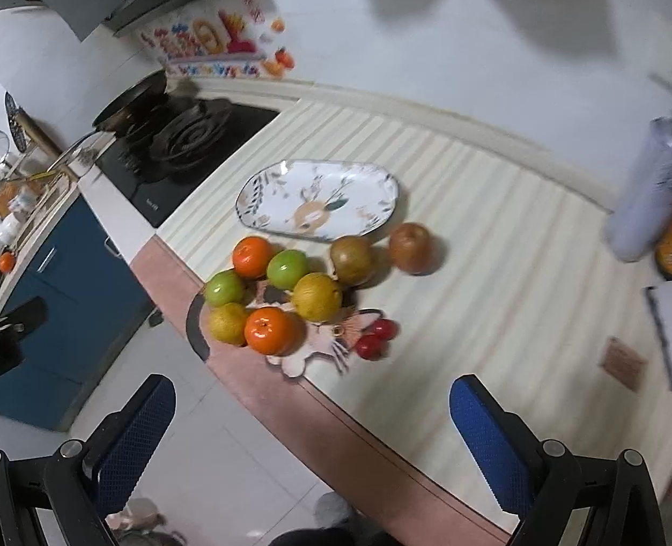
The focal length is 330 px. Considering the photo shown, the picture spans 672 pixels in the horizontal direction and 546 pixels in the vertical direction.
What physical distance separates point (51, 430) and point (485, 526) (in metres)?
2.072

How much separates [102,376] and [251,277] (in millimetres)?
1567

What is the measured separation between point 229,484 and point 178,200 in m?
1.062

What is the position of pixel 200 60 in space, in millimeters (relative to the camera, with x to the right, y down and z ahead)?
(-417, -688, 839)

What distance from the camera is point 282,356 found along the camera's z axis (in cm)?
42.4

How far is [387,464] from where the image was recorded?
327 millimetres

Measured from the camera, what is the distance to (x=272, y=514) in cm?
96.3

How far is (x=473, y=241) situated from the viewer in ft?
1.418

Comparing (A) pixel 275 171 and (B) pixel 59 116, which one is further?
(B) pixel 59 116

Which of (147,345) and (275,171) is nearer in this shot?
(275,171)

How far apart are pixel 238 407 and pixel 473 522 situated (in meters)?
1.111

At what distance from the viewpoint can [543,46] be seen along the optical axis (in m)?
0.283

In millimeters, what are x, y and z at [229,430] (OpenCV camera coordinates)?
(-414, 625, 1163)

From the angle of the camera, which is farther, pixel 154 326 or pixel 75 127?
pixel 154 326

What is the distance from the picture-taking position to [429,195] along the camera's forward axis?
0.487 meters

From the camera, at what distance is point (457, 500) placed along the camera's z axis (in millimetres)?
289

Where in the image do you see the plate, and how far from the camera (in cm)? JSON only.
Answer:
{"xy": [260, 186], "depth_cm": 58.4}

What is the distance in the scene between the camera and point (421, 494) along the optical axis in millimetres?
301
